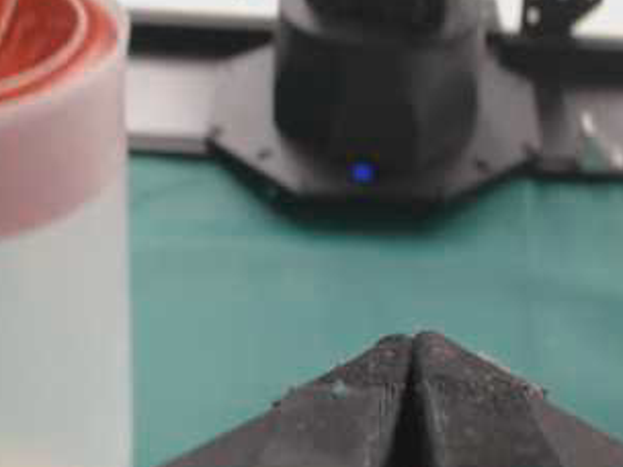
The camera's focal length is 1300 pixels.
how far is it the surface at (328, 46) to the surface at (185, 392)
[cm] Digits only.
21.3
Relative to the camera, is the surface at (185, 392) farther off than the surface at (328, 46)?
No
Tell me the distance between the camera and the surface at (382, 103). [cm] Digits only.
72.8
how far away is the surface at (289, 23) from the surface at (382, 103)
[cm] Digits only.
6.8
